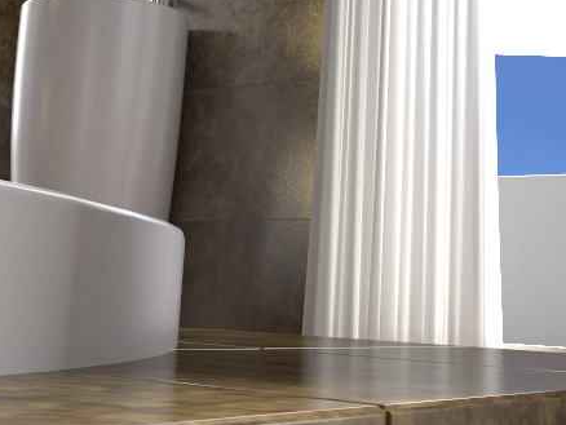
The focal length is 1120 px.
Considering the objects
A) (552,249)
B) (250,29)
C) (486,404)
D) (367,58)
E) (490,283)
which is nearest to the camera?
(486,404)

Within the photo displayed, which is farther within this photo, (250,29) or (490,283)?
(250,29)

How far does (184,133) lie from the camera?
3.15m

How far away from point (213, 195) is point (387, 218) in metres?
0.60

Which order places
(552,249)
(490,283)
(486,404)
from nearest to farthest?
(486,404) < (490,283) < (552,249)

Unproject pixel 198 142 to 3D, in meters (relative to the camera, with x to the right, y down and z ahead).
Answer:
(-0.23, -0.19, 3.11)

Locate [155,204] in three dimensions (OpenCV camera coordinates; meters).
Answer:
(-0.33, -0.02, 2.97)

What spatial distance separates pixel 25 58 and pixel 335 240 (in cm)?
94

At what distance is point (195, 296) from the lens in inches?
120

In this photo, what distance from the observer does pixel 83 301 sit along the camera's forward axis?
608mm

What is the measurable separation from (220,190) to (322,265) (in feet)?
1.46

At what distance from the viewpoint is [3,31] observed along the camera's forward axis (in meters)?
3.58

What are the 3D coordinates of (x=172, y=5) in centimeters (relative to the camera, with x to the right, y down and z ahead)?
(-32, -60, 323)

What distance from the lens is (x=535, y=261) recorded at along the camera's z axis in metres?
5.26

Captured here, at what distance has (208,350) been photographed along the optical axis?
855mm

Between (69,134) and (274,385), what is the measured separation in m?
2.37

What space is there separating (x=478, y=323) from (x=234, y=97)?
3.14 feet

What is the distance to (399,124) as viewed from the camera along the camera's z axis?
267 cm

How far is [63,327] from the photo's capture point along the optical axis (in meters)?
0.59

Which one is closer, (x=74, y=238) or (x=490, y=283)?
(x=74, y=238)

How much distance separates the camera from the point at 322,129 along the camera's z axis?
2784mm

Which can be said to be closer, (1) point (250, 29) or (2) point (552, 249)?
(1) point (250, 29)

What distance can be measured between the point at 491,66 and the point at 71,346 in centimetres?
205
